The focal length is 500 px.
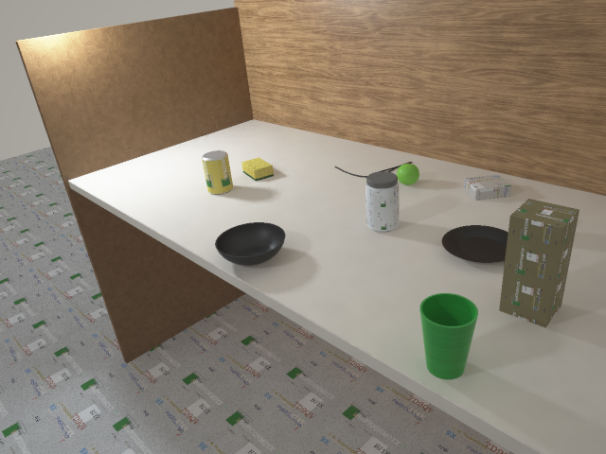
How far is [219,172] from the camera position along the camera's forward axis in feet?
4.571

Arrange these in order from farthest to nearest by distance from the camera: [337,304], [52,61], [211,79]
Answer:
[211,79], [52,61], [337,304]

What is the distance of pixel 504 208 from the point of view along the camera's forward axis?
119.5 cm

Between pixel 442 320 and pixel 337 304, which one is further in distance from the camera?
pixel 337 304

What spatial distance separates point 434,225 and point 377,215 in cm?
14.2

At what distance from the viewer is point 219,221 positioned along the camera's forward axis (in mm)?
1271

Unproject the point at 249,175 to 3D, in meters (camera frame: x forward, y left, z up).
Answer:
(1.524, 0.164, 0.158)

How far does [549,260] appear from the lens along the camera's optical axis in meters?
0.762

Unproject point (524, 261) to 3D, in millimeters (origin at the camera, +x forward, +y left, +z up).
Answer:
(792, -352, -55)

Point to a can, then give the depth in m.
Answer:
(217, 172), 1.392 m

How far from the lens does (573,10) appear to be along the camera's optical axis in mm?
1104

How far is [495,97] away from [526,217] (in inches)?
25.75

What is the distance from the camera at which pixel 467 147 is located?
1426 mm

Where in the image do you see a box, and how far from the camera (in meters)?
(537, 260), 0.775 meters

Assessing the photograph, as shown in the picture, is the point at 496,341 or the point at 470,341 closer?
the point at 470,341

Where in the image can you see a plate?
[476, 243]

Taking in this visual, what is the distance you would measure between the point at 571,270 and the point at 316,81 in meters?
1.106

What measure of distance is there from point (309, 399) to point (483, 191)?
976 mm

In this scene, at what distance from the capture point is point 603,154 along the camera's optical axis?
117.3cm

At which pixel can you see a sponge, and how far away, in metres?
[258,168], 1.483 metres

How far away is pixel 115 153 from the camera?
173.3 cm
